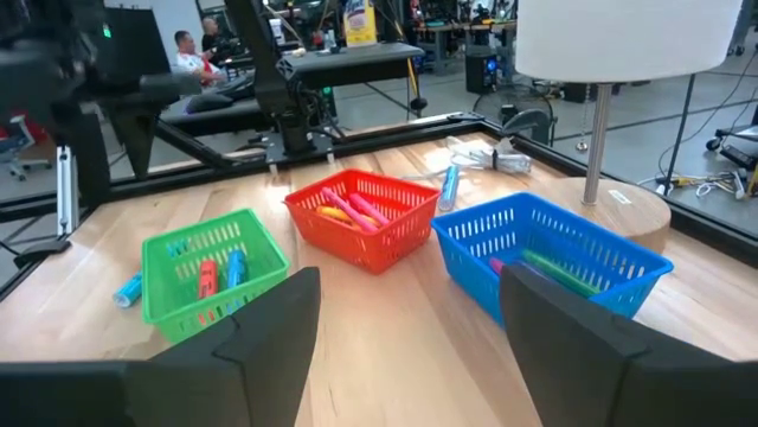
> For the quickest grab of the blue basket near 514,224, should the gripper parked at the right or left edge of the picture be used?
Right
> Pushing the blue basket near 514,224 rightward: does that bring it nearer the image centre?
No
